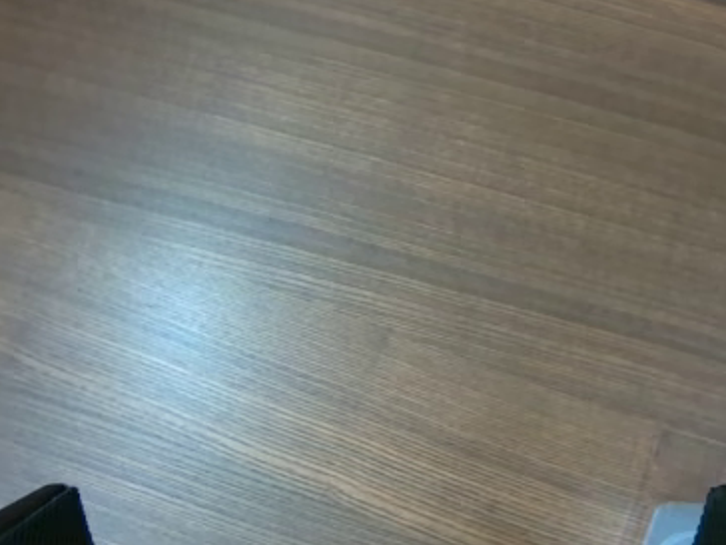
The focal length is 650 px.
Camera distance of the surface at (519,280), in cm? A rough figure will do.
38 cm
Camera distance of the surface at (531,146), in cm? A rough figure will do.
40 cm
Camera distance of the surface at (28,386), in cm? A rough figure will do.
39 cm
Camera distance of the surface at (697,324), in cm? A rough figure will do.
37 cm
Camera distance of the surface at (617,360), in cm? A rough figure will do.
37 cm
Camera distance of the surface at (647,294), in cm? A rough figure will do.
37 cm
